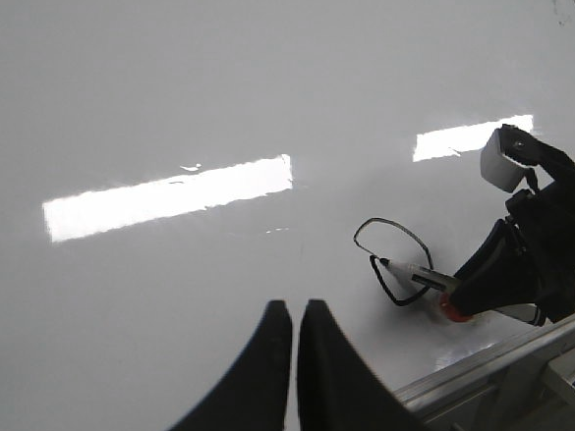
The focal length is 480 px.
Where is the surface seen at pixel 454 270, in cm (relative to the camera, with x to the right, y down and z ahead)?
(15.8, 5.2, 46.0)

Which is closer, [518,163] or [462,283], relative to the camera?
[518,163]

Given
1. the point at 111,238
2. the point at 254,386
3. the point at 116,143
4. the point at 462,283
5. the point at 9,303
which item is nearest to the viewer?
the point at 254,386

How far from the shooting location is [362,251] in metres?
0.425

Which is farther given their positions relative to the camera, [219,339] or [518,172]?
[219,339]

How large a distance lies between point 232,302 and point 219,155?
0.123m

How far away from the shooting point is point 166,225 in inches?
14.22

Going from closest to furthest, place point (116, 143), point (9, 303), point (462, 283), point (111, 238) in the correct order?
point (9, 303) → point (111, 238) → point (116, 143) → point (462, 283)

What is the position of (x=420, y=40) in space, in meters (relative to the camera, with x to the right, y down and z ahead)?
(0.161, -0.212, 0.579)

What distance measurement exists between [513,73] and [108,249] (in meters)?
0.561

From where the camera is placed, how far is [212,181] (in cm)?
39.1

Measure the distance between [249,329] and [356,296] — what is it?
99 mm

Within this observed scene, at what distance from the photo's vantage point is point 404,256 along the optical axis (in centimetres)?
44.2

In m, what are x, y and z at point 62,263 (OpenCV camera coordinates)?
(-0.147, 0.031, 0.323)

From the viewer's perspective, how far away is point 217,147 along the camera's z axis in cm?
40.5

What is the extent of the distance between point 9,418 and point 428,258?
0.342 metres

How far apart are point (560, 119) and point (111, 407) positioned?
62.9 centimetres

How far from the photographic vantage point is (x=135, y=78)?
395 mm

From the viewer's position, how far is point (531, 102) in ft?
2.060

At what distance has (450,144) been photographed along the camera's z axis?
53.1cm

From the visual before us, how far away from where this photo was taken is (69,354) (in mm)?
306

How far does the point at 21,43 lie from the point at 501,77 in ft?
1.789

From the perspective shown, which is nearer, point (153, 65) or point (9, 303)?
point (9, 303)
